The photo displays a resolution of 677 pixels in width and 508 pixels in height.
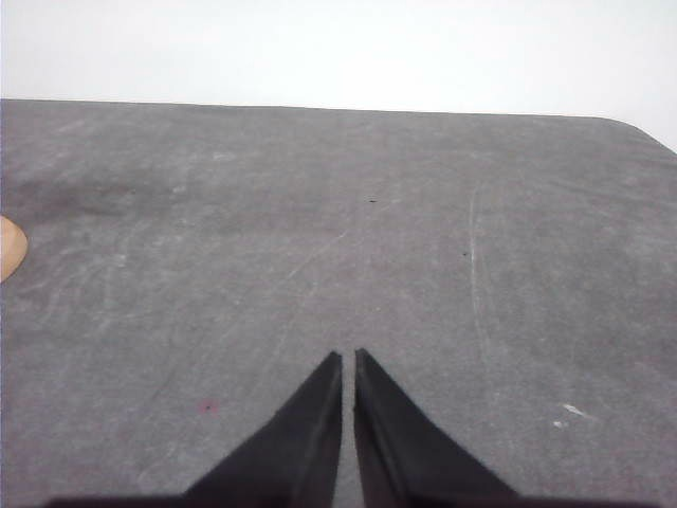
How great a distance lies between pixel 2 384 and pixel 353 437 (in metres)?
0.192

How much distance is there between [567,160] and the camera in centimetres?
55.8

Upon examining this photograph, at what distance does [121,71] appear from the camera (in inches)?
26.56

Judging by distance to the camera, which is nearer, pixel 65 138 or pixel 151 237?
pixel 151 237

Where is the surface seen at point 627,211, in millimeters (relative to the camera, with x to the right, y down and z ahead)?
(264, -39, 453)

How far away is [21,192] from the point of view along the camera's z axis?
0.448 m

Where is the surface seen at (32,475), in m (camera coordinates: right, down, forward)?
(-0.143, 0.101, 0.216)

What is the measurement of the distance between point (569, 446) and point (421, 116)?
0.530m

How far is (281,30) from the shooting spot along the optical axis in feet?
2.087

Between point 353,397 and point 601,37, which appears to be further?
point 601,37

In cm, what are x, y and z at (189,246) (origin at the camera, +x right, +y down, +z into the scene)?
(-12.5, -0.5, 38.0)

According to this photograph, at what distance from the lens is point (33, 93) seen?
0.696 meters

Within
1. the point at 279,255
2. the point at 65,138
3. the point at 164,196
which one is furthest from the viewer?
the point at 65,138

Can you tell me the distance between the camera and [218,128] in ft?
2.018

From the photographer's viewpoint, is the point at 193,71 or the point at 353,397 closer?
the point at 353,397

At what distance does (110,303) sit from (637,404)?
1.061 feet

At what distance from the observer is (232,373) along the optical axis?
10.66 inches

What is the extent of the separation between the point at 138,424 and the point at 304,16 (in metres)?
0.553

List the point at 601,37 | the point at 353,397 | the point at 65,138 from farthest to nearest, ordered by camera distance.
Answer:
the point at 601,37 > the point at 65,138 > the point at 353,397

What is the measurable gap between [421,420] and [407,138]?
55.1 cm

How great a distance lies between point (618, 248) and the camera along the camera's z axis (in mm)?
396

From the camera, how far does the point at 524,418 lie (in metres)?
0.251

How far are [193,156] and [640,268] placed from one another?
0.446m
